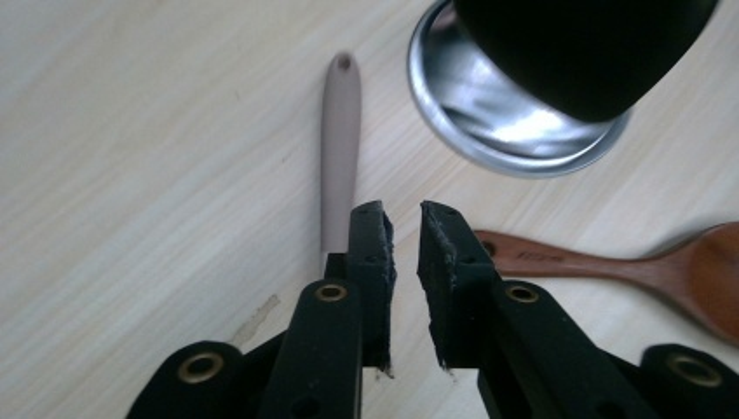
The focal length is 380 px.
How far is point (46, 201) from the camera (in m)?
0.21
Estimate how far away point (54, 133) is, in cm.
21.8
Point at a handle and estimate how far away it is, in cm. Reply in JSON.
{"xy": [342, 93], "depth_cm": 22.4}
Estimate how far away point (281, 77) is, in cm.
23.2
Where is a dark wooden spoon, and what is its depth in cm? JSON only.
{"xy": [691, 274], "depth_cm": 19.6}
